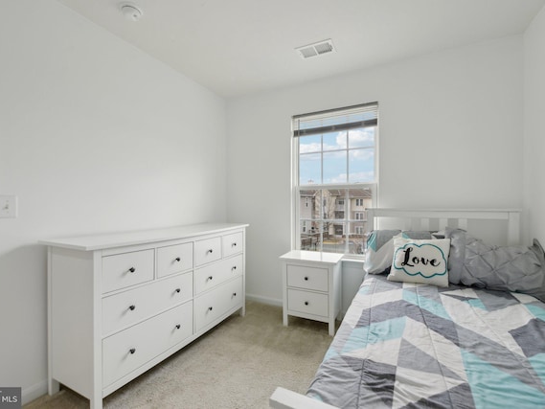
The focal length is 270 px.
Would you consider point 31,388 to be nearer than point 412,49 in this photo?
Yes

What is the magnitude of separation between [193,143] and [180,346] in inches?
75.3

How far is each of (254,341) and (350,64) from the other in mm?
2607

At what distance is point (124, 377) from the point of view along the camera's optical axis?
156 cm

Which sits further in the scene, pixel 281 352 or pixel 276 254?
pixel 276 254

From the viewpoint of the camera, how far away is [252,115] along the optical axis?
3.15 m

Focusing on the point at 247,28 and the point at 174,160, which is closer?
the point at 247,28

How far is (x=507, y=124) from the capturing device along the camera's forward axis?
7.15 ft

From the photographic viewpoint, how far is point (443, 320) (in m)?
1.33

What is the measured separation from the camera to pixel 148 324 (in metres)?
1.71

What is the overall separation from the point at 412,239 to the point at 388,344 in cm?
118

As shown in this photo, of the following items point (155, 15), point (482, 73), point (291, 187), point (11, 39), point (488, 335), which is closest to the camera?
point (488, 335)

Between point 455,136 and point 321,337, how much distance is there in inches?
80.1

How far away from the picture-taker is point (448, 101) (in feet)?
7.69

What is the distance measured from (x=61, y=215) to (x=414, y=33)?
2824 mm

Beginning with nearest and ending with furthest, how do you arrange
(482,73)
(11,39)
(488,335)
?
(488,335) → (11,39) → (482,73)

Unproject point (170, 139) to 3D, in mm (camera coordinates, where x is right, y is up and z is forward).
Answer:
(-977, 623, 2540)

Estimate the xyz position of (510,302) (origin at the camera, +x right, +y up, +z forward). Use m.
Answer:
(1.33, -0.55, 1.57)

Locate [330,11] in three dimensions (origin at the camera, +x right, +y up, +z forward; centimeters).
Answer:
(39, 129, 183)

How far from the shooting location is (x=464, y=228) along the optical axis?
2.25 meters

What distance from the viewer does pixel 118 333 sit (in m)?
1.52

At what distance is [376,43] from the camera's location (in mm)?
2210

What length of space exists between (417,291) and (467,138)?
1.41 metres
